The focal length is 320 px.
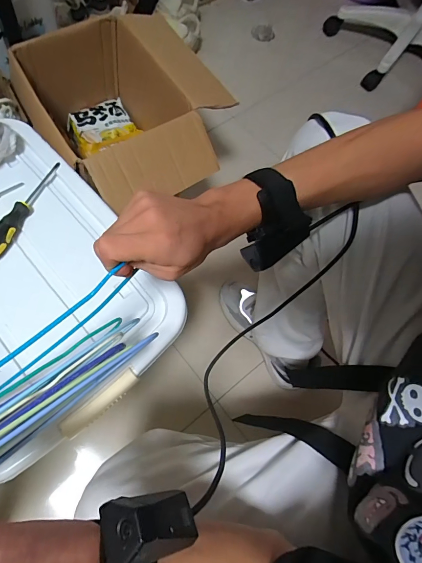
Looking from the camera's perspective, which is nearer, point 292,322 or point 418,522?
point 418,522

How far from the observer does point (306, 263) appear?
0.48 metres

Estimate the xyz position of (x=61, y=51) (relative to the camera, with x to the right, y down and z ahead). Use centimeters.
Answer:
(-31.9, -48.6, 64.4)

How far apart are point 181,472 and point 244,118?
1.05 metres

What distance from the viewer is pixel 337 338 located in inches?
19.98

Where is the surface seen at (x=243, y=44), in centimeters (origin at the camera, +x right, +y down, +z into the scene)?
(10.1, -87.2, 125.1)

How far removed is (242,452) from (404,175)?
0.35m

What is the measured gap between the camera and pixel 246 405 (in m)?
0.72

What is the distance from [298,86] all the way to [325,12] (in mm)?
357

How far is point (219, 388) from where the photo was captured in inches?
28.62

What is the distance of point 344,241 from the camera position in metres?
0.43

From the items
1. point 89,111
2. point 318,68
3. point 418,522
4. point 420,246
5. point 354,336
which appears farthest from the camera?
point 318,68

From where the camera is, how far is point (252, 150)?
41.57 inches

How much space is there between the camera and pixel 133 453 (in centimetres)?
38.7

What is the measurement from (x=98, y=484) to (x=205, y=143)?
56.4cm

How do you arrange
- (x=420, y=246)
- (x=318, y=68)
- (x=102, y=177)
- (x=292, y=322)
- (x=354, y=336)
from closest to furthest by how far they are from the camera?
1. (x=420, y=246)
2. (x=354, y=336)
3. (x=102, y=177)
4. (x=292, y=322)
5. (x=318, y=68)

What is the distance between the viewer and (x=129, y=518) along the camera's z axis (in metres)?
0.17

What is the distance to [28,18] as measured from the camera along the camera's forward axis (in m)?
0.63

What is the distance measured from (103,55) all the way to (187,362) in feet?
2.37

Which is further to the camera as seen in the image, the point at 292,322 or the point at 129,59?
the point at 129,59

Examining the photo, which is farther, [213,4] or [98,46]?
[213,4]

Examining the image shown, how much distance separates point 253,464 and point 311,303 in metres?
0.28

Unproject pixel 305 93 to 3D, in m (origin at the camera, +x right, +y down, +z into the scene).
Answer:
(0.309, -0.650, 1.215)
